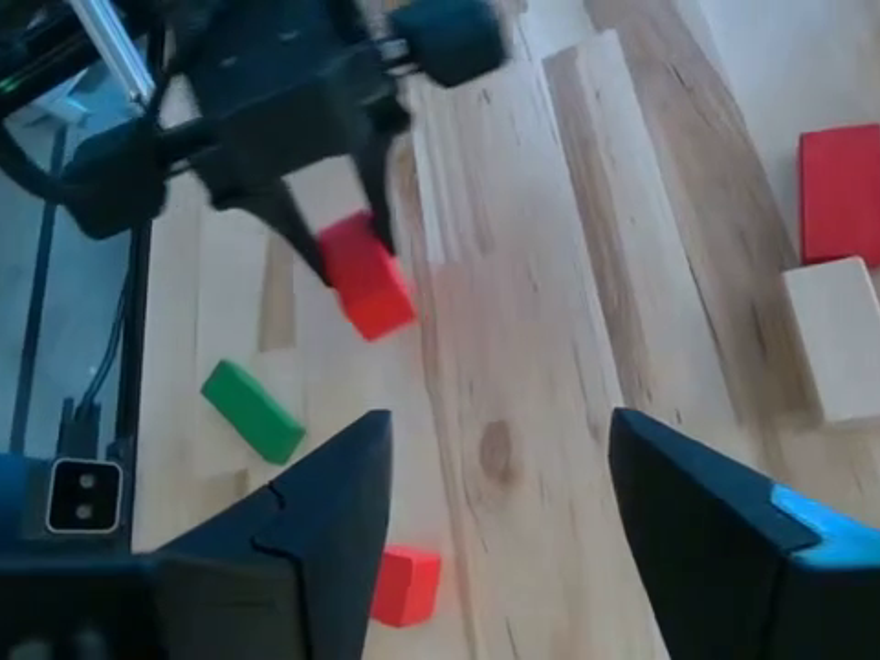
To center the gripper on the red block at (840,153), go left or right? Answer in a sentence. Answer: With the gripper as reference, the red block at (840,153) sits to the right.
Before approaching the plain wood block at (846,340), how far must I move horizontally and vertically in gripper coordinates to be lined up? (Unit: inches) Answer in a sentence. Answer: To center the plain wood block at (846,340) on the tool axis, the gripper moves 5.4 in right and 1.0 in down.
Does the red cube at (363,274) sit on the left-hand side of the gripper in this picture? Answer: yes
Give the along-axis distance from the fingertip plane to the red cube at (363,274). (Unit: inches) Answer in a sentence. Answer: In the pointing direction, the distance still to close between the jaws and the red cube at (363,274) is 7.1 in.
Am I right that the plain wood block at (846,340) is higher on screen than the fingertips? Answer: Yes.
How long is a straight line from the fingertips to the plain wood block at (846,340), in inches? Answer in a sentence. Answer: Measured at the fingertips, my distance to the plain wood block at (846,340) is 7.0 in.
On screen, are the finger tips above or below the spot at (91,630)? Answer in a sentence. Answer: In the camera image, the finger tips are above the spot at (91,630).
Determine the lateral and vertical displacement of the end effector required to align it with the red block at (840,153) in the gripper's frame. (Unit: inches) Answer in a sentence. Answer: Aligning the claw with the red block at (840,153) in the gripper's frame takes 6.2 in right and 1.5 in up.
